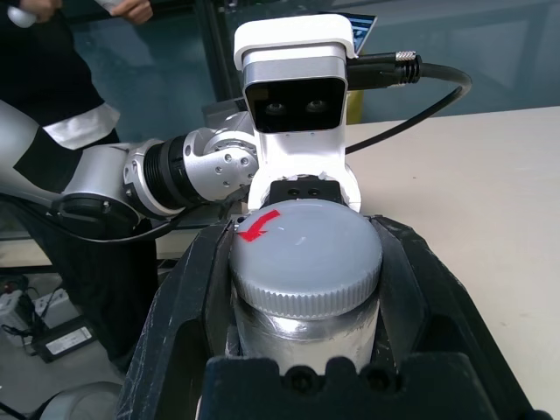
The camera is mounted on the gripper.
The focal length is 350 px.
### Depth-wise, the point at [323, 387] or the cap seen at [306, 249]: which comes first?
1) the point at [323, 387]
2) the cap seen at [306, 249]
1

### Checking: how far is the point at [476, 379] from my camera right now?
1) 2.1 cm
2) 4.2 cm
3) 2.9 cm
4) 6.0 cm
4

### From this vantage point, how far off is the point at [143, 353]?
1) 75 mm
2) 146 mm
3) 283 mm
1

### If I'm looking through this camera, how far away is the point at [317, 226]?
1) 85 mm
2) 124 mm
2

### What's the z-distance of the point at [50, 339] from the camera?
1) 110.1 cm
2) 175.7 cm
1

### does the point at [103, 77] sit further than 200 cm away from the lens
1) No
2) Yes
1

